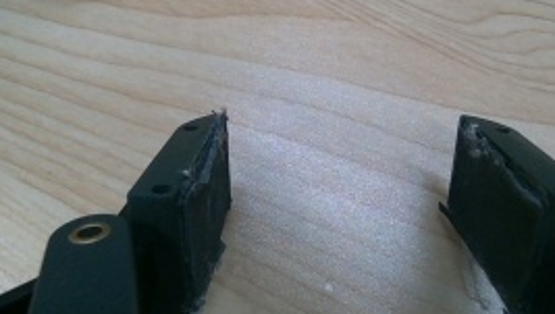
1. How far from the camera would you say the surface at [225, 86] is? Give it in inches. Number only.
4.9
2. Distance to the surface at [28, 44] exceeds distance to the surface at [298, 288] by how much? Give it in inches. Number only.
1.4
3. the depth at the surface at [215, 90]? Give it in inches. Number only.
4.9
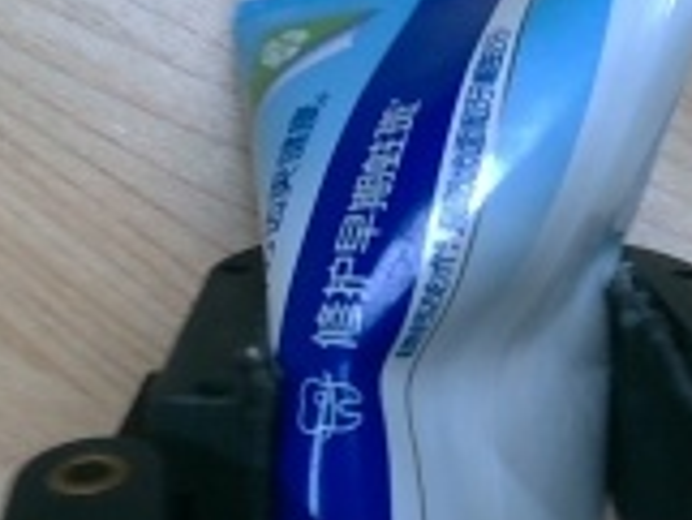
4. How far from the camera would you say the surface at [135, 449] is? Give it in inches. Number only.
2.9
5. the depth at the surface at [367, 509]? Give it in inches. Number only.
3.0
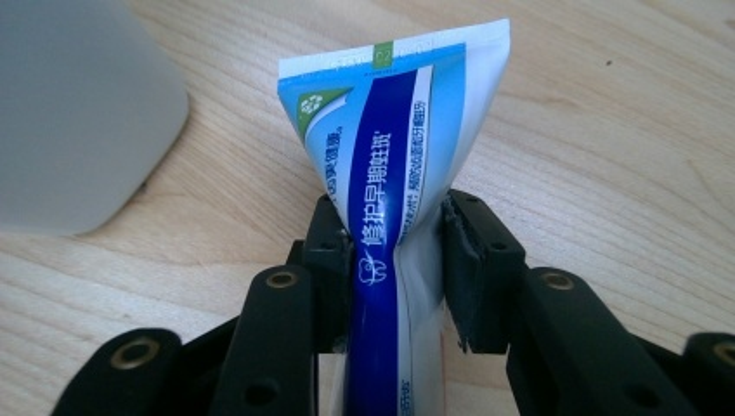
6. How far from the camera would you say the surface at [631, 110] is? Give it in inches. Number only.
5.5
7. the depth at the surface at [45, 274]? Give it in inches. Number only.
4.9
